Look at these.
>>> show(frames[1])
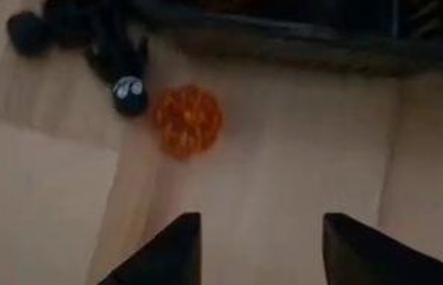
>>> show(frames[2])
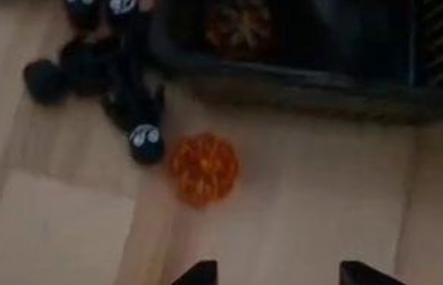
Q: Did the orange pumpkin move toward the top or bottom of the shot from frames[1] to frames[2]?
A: bottom
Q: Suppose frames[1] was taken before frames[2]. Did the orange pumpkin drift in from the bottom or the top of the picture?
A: the top
